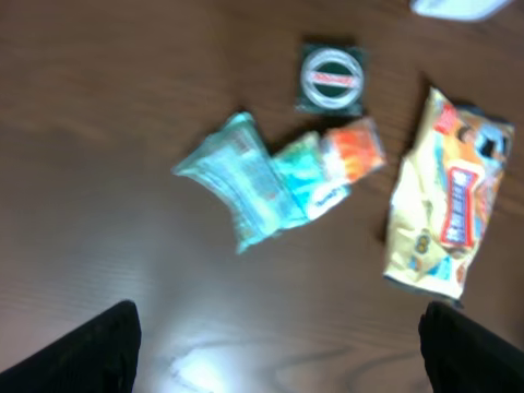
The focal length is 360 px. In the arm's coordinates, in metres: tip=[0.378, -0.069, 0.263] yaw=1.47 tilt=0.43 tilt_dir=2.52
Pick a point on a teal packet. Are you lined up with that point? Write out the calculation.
Teal packet: pixel (227, 165)
Spot straight below the gripper: (216, 208)
Gap right in the picture ≈ 0.008 m
Gap up in the picture ≈ 0.043 m
Picture right, in the arm's axes = (cos(yaw), sin(yaw)) = (cos(1.47), sin(1.47)) = (0.101, 0.995)
Picture up, in the arm's axes = (-sin(yaw), cos(yaw)) = (-0.995, 0.101)
Move = gap right * picture right + gap up * picture up = 0.008 * (0.101, 0.995) + 0.043 * (-0.995, 0.101) = (-0.042, 0.012) m
Goal = tip + move = (0.378, -0.069) + (-0.042, 0.012) = (0.336, -0.057) m
Distance to move = sqrt((-0.042)^2 + 0.012^2) = 0.044 m
Lined up (within 0.02 m)? 0.044 >= 0.02, so no
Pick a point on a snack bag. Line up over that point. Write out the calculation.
Snack bag: pixel (453, 165)
Spot straight below the gripper: (216, 208)
Gap right in the picture ≈ 0.240 m
Gap up in the picture ≈ 0.046 m
Picture right, in the arm's axes = (cos(yaw), sin(yaw)) = (cos(1.47), sin(1.47)) = (0.101, 0.995)
Picture up, in the arm's axes = (-sin(yaw), cos(yaw)) = (-0.995, 0.101)
Move = gap right * picture right + gap up * picture up = 0.240 * (0.101, 0.995) + 0.046 * (-0.995, 0.101) = (-0.022, 0.243) m
Goal = tip + move = (0.378, -0.069) + (-0.022, 0.243) = (0.356, 0.174) m
Distance to move = sqrt((-0.022)^2 + 0.243^2) = 0.244 m
Already lined up (within 0.02 m)? 0.244 >= 0.02, so no
